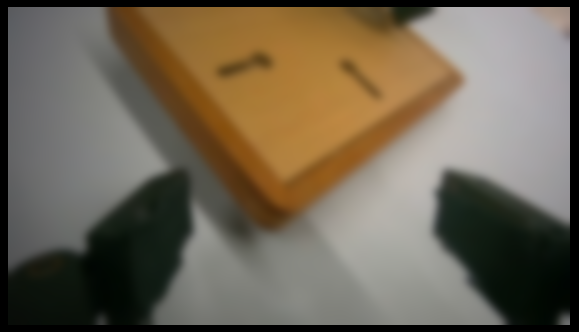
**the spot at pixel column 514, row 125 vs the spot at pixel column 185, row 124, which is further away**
spot at pixel column 514, row 125

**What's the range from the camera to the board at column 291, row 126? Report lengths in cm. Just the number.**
12.9

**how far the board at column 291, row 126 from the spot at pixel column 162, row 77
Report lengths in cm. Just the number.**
5.5

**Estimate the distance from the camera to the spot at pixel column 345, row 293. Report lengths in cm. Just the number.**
12.7

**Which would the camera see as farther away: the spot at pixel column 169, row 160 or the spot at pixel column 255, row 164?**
spot at pixel column 169, row 160

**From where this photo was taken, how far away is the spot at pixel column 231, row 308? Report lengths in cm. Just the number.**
11.1

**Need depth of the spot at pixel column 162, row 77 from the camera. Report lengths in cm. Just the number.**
11.9

